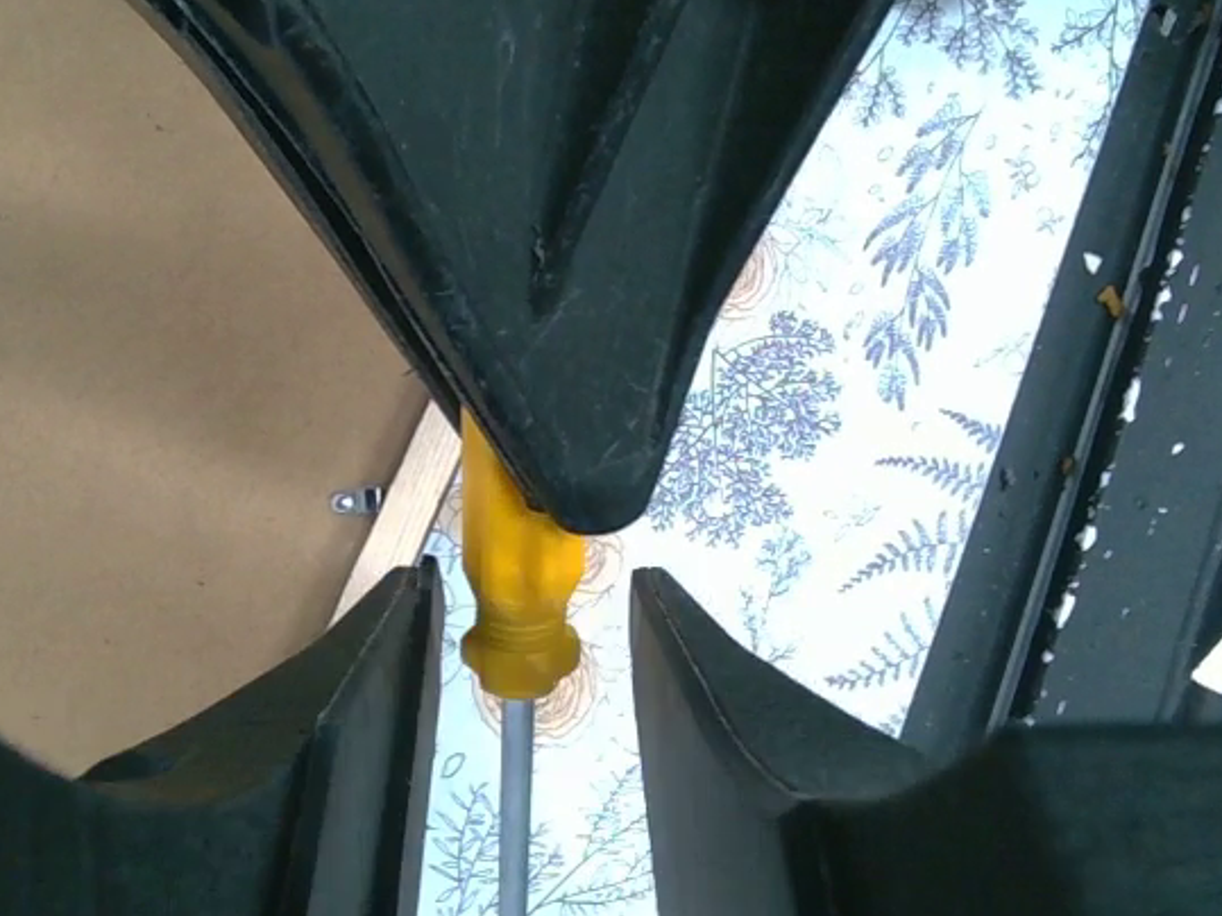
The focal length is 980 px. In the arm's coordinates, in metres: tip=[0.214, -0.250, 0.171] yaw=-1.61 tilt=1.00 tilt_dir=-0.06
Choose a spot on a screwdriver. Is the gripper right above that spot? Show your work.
Screwdriver: pixel (520, 552)
Going straight down, the gripper lands at: (534, 577)
Error right in the image ≈ -0.002 m
Error up in the image ≈ 0.004 m
Image right, in the arm's axes = (cos(yaw), sin(yaw)) = (cos(-1.61), sin(-1.61)) = (-0.039, -0.999)
Image up, in the arm's axes = (-sin(yaw), cos(yaw)) = (0.999, -0.039)
Move = error right × image right + error up × image up = -0.002 × (-0.039, -0.999) + 0.004 × (0.999, -0.039) = (0.004, 0.002) m
Target = tip + move = (0.214, -0.250) + (0.004, 0.002) = (0.218, -0.248) m
Distance to move = √(0.004² + 0.002²) = 0.004 m
Lined up (within 0.02 m)? 0.004 < 0.02, so yes
